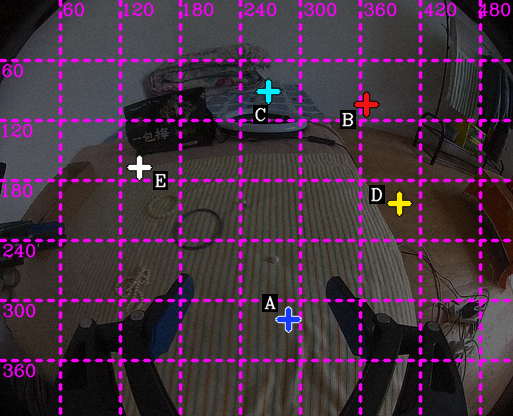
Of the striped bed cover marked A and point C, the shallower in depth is the striped bed cover marked A.
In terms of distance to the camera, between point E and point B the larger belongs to point B.
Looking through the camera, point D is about 30.5 inches away.
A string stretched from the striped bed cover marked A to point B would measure 72.5 inches.
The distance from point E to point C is 38.9 inches.
